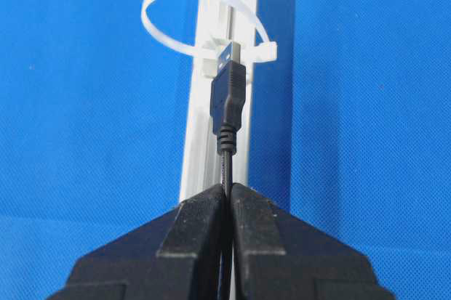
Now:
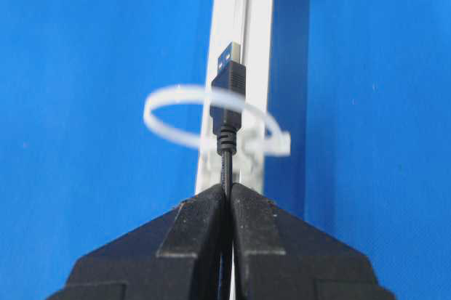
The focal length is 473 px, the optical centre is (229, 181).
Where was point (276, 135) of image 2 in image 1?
[263, 42]
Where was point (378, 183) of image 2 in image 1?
[361, 100]
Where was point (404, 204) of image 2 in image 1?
[384, 118]
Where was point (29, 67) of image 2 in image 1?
out of view
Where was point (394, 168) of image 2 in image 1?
[375, 86]
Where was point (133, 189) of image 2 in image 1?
[133, 107]
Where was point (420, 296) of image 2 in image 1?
[399, 198]
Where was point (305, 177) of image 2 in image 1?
[292, 95]
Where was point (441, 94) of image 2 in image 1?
[420, 21]
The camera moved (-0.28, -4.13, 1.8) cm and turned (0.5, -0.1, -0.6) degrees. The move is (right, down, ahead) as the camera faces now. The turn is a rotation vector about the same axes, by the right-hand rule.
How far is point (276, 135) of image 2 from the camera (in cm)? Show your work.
Match in image 1: (263, 42)
Lens distortion: small
Without the rotation = (263, 42) rotated by (-0.5, 0.1, 0.6) degrees = (265, 47)
Disparity in y = 47 - 135 = -88 px
Pixels from centre = 47 - 181 = -134 px
Depth = (focal length * move down - pixels from centre * move ahead) / disparity = (473 * (-4.13) - (-134) * 1.8) / (-88) = (-1953.49 - (-241.2)) / (-88) = -1712.29 / (-88) = 19.5 cm
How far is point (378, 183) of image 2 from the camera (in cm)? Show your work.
Match in image 1: (361, 100)
Lens distortion: small
Without the rotation = (361, 100) rotated by (-0.5, 0.1, 0.6) degrees = (363, 106)
Disparity in y = 106 - 183 = -77 px
Pixels from centre = 106 - 181 = -75 px
Depth = (focal length * move down - pixels from centre * move ahead) / disparity = (473 * (-4.13) - (-75) * 1.8) / (-77) = (-1953.49 - (-135)) / (-77) = -1818.49 / (-77) = 23.6 cm
